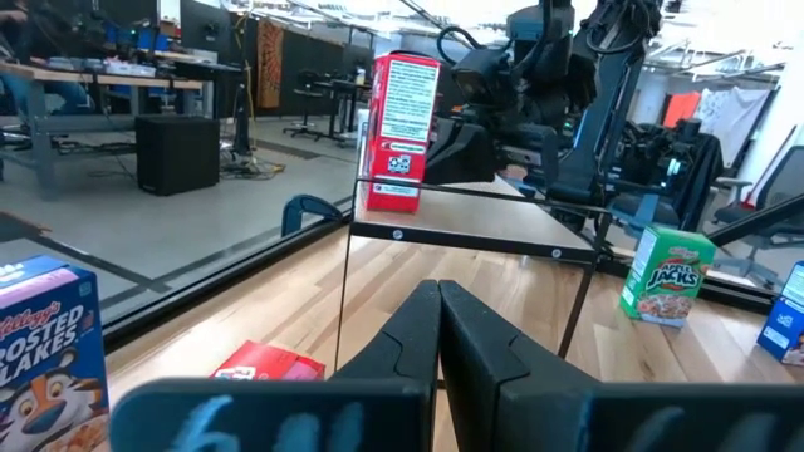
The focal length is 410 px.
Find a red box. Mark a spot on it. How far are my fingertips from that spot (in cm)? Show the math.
Where the fingertips would meet: at (442, 300), depth ≈ 11.0 cm
Red box: at (406, 73), depth ≈ 29.7 cm
Ahead = object depth − fingertip depth = 29.7 − 11.0 = 18.7 cm
Right of the fingertips ≈ -0.9 cm
Down from the fingertips ≈ -13.3 cm
Distance = √(ahead² + right² + down²) = √(18.7² + (-0.9)² + (-13.3)²) = 23.0 cm
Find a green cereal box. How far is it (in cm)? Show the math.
Pixel: (673, 258)
Edges: (651, 322), (683, 231)
Apparent size = √((683 − 651)² + (322 − 231)²) = 96 px
True size ≈ 12.9 cm
Depth = focal length × true size / apparent size = 410 × 12.9 / 96 = 55.1 cm
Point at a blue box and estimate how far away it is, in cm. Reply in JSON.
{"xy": [780, 339], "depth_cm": 50.4}
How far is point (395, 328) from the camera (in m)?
0.076
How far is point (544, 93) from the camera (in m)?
0.426
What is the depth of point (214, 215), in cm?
308.2
